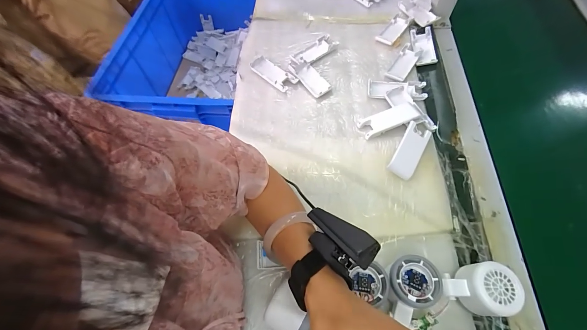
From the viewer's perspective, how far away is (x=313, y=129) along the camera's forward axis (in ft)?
1.59

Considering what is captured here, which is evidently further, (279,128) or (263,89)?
(263,89)

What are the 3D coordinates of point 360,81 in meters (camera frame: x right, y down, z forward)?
(0.130, -0.162, 0.531)

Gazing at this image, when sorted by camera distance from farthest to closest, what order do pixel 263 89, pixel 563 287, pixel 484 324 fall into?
1. pixel 563 287
2. pixel 263 89
3. pixel 484 324

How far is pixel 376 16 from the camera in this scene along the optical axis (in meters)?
0.63

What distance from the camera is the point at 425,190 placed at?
0.41 m

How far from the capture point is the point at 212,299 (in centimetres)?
27.2

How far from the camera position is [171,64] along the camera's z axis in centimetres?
101.5

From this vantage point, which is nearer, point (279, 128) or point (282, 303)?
point (282, 303)

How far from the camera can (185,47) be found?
1.01 m

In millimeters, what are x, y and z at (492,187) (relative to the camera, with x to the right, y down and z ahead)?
(311, 35, 425)

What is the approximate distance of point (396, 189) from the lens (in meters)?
0.42

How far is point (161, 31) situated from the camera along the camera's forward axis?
3.079 ft

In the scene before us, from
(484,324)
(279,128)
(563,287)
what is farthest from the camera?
(563,287)

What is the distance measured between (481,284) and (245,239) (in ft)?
0.99

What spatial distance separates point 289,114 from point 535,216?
2.304ft

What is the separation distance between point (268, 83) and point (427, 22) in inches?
14.77

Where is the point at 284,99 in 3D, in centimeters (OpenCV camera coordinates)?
(-1.7, -12.5, 52.1)

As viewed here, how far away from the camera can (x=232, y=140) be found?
322 millimetres

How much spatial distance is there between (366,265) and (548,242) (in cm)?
71.5

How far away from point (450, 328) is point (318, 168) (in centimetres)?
26.9

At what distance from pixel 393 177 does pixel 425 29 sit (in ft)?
1.21

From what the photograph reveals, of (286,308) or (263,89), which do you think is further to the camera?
(263,89)
